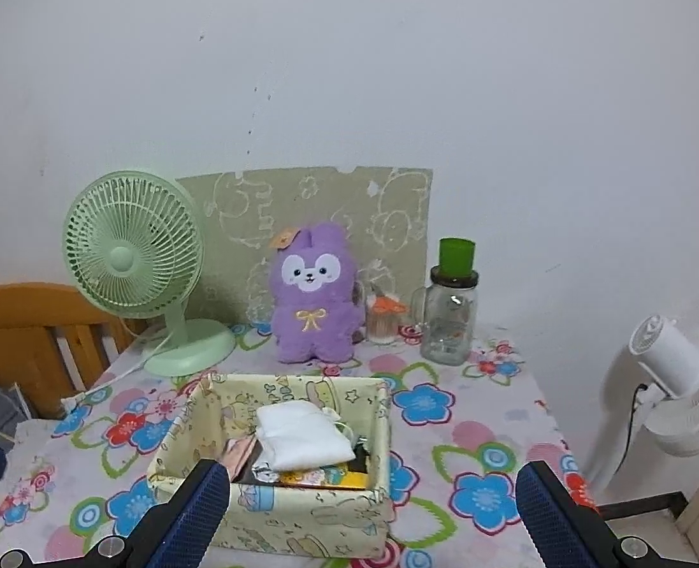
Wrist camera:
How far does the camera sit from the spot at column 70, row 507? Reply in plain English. Approximately 31.3 centimeters.
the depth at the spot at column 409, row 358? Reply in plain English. About 60.5 centimeters.
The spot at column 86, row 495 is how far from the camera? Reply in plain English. It's roughly 33.3 centimeters from the lens.
